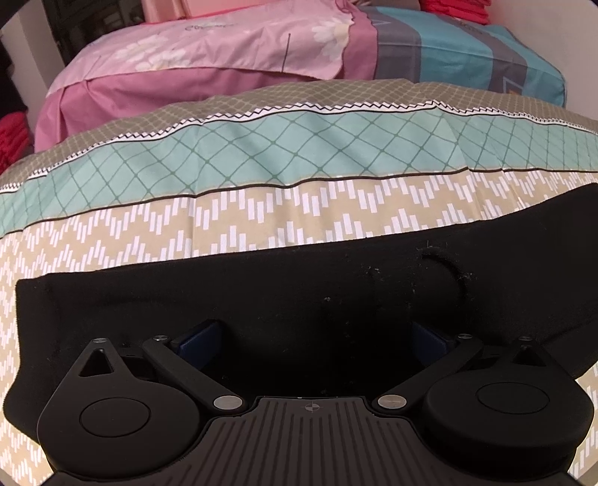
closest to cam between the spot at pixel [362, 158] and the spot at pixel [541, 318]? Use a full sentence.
Between the spot at pixel [362, 158] and the spot at pixel [541, 318], the one more in the foreground is the spot at pixel [541, 318].

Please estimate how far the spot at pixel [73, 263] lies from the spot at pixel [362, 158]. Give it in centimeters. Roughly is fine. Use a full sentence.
As the crow flies, the spot at pixel [73, 263] to the spot at pixel [362, 158] is 26 centimeters.

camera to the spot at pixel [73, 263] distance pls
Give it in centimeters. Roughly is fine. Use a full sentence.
From the lens, the spot at pixel [73, 263] is about 17 centimeters away.

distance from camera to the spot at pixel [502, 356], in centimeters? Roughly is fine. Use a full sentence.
The spot at pixel [502, 356] is at a depth of 7 centimeters.

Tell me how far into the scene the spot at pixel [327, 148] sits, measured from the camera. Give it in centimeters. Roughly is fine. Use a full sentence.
Measured from the camera, the spot at pixel [327, 148] is 21 centimeters away.

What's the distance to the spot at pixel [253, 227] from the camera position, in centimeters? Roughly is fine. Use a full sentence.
The camera sees the spot at pixel [253, 227] at a depth of 19 centimeters.

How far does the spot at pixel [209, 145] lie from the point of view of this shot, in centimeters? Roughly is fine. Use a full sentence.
In camera coordinates, the spot at pixel [209, 145] has a depth of 21 centimeters.

